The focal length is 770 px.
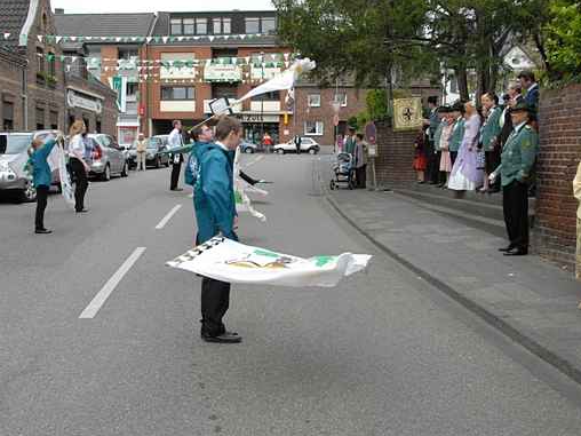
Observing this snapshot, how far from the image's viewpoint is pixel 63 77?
3911 centimetres

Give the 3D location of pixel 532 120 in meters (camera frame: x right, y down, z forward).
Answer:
(3.20, -1.28, 10.28)

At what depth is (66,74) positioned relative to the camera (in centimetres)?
3951

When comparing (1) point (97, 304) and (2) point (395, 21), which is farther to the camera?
(2) point (395, 21)

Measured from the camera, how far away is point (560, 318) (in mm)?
6950

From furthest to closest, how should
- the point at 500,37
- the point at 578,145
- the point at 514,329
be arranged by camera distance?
the point at 500,37 → the point at 578,145 → the point at 514,329

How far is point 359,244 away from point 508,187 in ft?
9.16

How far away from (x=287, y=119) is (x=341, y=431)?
68666 millimetres

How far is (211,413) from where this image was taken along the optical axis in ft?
15.3

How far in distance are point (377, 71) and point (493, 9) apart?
19.5ft

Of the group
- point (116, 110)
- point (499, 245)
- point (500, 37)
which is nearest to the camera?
point (499, 245)

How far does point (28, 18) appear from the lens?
113ft

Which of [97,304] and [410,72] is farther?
[410,72]

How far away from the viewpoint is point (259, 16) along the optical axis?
70.2 metres

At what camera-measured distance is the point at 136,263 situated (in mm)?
10031

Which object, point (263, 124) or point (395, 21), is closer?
point (395, 21)

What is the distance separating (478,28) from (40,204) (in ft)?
30.7

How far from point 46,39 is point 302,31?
17630 millimetres

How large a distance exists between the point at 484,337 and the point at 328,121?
222ft

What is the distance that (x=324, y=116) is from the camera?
240 ft

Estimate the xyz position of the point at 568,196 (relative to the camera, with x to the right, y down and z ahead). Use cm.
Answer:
(343, -27, 958)

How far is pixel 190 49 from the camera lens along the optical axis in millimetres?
70105

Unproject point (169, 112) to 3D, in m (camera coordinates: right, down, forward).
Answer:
(-11.22, -9.79, 71.98)
